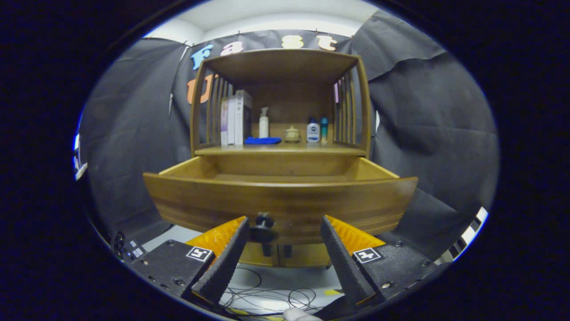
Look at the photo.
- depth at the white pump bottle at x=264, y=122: 66 cm
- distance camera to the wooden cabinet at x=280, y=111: 69 cm
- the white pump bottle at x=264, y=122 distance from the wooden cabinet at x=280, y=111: 11 cm
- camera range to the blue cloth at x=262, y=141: 59 cm
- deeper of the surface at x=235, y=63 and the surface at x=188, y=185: The surface at x=235, y=63
